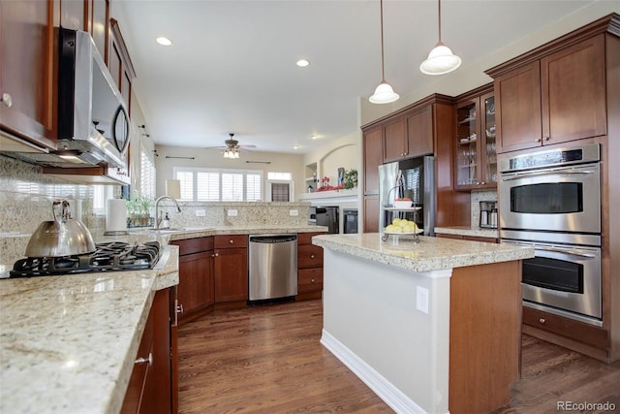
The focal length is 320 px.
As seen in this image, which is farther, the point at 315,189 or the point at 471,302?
the point at 315,189

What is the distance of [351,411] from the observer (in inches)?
69.0

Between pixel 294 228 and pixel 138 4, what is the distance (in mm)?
2600

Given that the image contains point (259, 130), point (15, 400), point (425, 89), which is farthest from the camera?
point (259, 130)

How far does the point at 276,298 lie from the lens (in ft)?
12.3

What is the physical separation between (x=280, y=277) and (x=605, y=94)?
3270mm

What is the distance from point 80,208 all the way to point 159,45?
205cm

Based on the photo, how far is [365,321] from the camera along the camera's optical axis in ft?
6.88

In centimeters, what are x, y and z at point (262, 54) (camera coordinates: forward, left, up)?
(357, 53, 169)

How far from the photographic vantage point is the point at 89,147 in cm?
124

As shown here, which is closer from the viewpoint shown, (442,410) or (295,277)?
(442,410)

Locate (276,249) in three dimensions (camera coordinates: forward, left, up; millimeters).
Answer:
(3689, 385, -491)

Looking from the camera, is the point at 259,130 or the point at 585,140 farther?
the point at 259,130

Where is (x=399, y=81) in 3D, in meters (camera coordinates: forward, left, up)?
(4.37, -1.22, 1.70)

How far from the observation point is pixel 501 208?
9.68ft

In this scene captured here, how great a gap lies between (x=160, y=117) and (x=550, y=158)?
5.95m

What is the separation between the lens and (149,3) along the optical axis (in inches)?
104

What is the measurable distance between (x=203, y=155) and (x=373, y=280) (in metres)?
7.83

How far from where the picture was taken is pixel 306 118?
606 centimetres

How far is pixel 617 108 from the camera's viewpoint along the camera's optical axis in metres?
2.31

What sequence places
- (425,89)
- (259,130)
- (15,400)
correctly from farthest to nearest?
1. (259,130)
2. (425,89)
3. (15,400)

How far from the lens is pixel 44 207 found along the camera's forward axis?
64.1 inches

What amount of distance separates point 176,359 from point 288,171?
8427 mm
